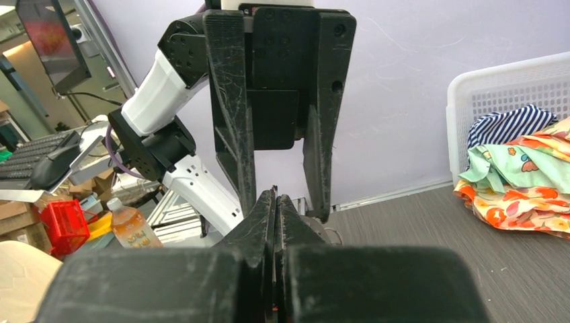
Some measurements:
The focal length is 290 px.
What's the depth to point (39, 120)? Use centimeters. Roughly is fine. Just the number.

370

Which is nearer to us in this shot, point (402, 202) or point (245, 164)?

point (245, 164)

Looking at this photo, is point (448, 52) farther from the camera than point (172, 63)?

yes

How much distance separates the camera from point (68, 120)? Use centimeters. Roughly is fine. Just the number.

375

Find the depth of point (163, 49). Use centimeters. Roughly is fine. Just the number.

31

Based on this photo, what's the distance between point (39, 120) and point (402, 202)? Use centimeters. Roughly is fine. Just the number.

459

